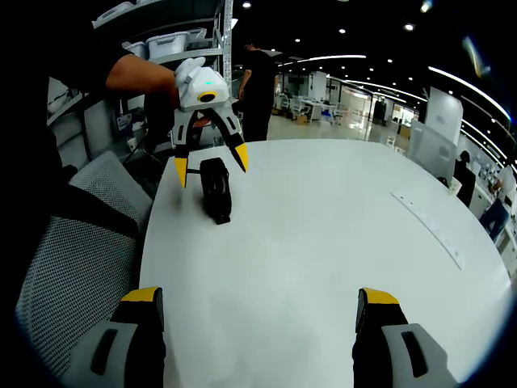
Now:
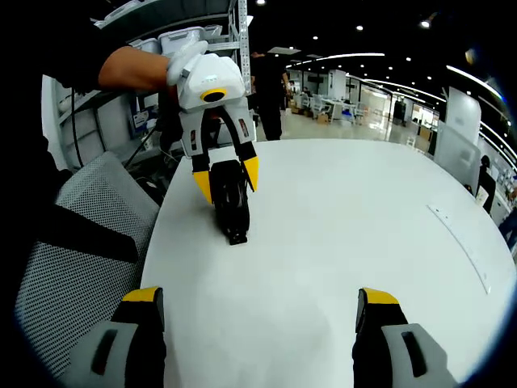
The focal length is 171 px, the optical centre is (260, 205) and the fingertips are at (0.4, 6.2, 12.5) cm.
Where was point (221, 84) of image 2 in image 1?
[214, 88]
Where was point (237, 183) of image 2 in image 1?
[222, 176]
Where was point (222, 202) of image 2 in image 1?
[209, 189]
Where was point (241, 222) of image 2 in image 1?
[225, 206]
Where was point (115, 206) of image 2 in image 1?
[116, 198]
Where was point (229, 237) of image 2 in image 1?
[215, 218]
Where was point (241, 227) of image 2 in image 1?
[225, 212]
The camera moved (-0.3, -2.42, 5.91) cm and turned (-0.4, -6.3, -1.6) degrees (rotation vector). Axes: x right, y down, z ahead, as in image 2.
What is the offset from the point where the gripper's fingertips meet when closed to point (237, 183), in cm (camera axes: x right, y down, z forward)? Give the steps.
Same point in image 1: (222, 176)
Lens distortion: small
Without the rotation = (222, 176) rotated by (0.4, 6.3, 1.6) degrees = (242, 175)
Parallax in y = 175 - 183 = -8 px, too small to triangulate
Depth ≈ 20.9 cm
Right of the camera = (x - centre x) · depth / focal length = (237 - 260) · 20.9 / 171 = -2.8 cm
Down from the camera = (y - centre y) · depth / focal length = (183 - 205) · 20.9 / 171 = -2.7 cm
From the fingertips = (right, down, depth) - fingertips = (-2.8, -2.7, 20.9) - (0.4, 6.2, 12.5) = (-3.2, -8.9, 8.4) cm
Would the fingertips close on that exact spot? no
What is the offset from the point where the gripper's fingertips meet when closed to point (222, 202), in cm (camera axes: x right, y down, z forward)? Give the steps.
Same point in image 1: (209, 189)
Lens distortion: small
Without the rotation = (209, 189) rotated by (0.4, 6.3, 1.6) degrees = (229, 187)
Parallax in y = 187 - 202 = -15 px
Pixels from centre = 187 - 205 = -18 px
Depth = (focal length · move down - pixels from centre · move ahead) / parallax = (171 · (-2.42) - (-18) · 5.91) / (-15) = (-413.82 - (-106.38)) / (-15) = -307.44 / (-15) = 20.5 cm
Right of the camera = (x - centre x) · depth / focal length = (222 - 260) · 20.5 / 171 = -4.6 cm
Down from the camera = (y - centre y) · depth / focal length = (202 - 205) · 20.5 / 171 = -0.4 cm
From the fingertips = (right, down, depth) - fingertips = (-4.6, -0.4, 20.5) - (0.4, 6.2, 12.5) = (-5.0, -6.6, 8.0) cm
Would the fingertips close on that exact spot? no
